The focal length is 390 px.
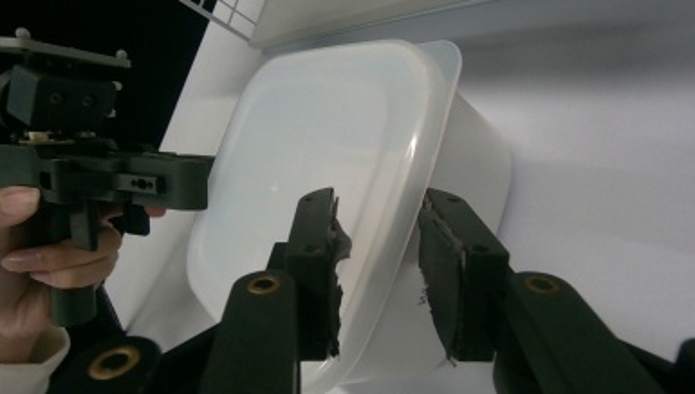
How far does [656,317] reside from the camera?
0.109 metres

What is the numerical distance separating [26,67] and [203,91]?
238mm

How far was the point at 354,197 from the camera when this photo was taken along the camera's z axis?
99mm

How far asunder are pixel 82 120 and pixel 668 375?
0.289m

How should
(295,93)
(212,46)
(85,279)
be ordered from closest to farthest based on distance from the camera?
(295,93) → (85,279) → (212,46)

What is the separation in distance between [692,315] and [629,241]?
0.94 inches

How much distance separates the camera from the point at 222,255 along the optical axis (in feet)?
0.535

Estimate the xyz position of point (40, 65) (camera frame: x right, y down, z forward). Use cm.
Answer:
(-17.3, -7.4, 22.0)

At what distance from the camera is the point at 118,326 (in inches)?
16.44

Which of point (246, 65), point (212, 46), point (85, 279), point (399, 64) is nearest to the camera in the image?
point (399, 64)

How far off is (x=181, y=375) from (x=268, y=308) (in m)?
0.016

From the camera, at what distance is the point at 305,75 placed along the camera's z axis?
15.7 centimetres

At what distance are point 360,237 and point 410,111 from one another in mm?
39

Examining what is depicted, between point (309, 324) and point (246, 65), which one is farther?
point (246, 65)

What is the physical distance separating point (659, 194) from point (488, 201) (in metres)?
0.049

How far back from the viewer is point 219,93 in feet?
1.338

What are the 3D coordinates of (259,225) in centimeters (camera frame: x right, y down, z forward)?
(-3.2, 1.0, 14.4)

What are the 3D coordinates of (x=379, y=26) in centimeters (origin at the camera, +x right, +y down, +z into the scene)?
(2.0, -10.4, 23.9)

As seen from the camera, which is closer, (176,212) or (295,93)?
(295,93)

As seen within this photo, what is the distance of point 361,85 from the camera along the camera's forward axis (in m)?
0.128

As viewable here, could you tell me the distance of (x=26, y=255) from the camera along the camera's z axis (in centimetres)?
22.0

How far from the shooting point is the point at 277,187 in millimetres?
145

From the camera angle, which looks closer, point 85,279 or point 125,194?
point 125,194
